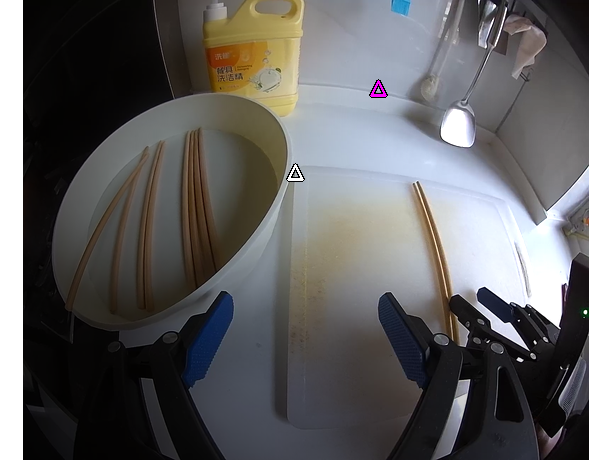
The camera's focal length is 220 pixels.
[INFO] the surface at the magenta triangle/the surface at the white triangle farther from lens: the surface at the magenta triangle
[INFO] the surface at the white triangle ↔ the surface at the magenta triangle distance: 28 centimeters
